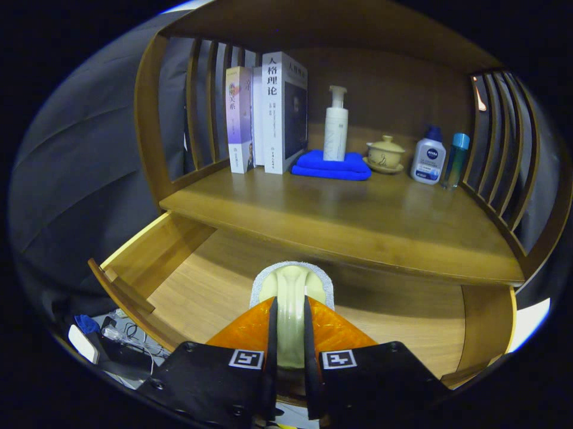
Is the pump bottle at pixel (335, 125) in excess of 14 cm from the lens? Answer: Yes.
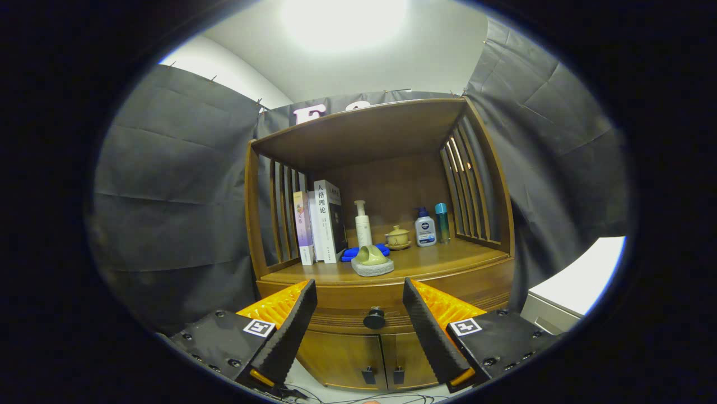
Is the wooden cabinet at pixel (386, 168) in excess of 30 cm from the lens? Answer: Yes.
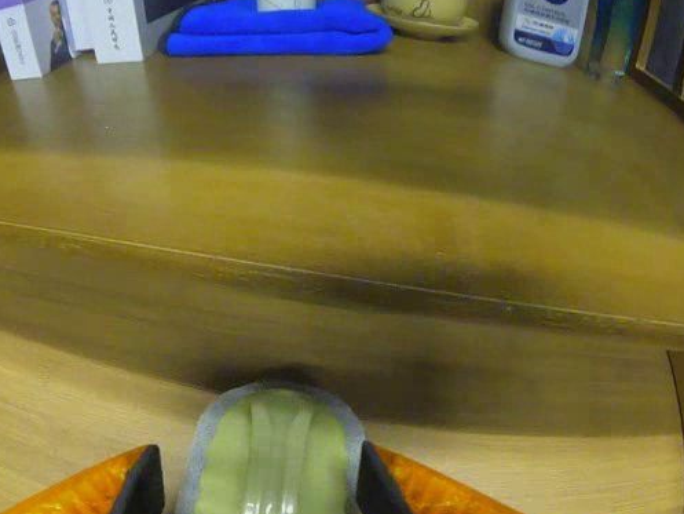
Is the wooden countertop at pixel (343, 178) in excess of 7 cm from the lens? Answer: Yes.
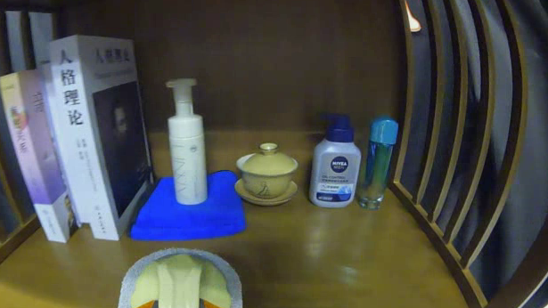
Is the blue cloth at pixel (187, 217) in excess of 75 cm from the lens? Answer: No.
